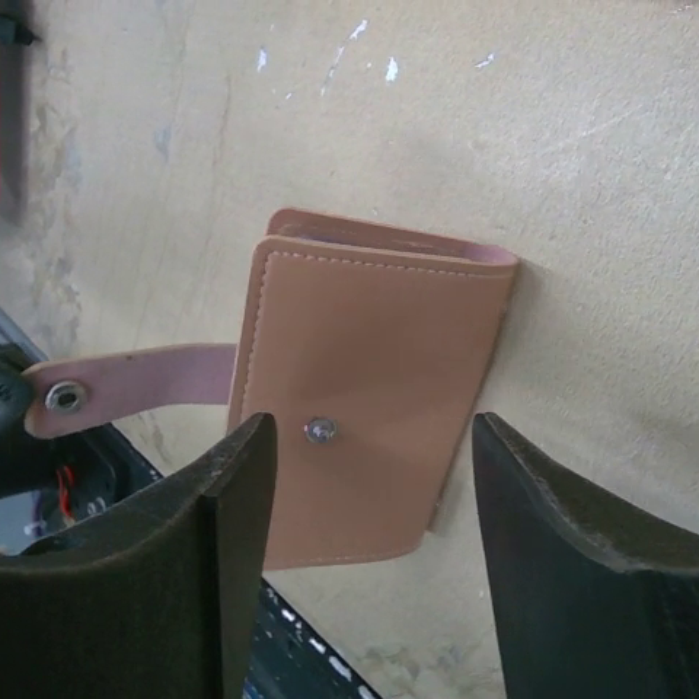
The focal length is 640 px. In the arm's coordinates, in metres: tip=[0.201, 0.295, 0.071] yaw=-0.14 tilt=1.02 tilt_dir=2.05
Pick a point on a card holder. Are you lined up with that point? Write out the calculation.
Card holder: at (377, 322)
Spot straight below the gripper: (513, 391)
Gap right in the image ≈ -0.017 m
Gap up in the image ≈ 0.022 m
Image right, in the arm's axes = (cos(yaw), sin(yaw)) = (cos(-0.14), sin(-0.14)) = (0.990, -0.140)
Image up, in the arm's axes = (-sin(yaw), cos(yaw)) = (0.140, 0.990)
Move = gap right * image right + gap up * image up = -0.017 * (0.990, -0.140) + 0.022 * (0.140, 0.990) = (-0.014, 0.024) m
Target = tip + move = (0.201, 0.295) + (-0.014, 0.024) = (0.187, 0.319) m
Length of the move = sqrt((-0.014)^2 + 0.024^2) = 0.028 m
Lined up (within 0.02 m)? 0.028 >= 0.02, so no
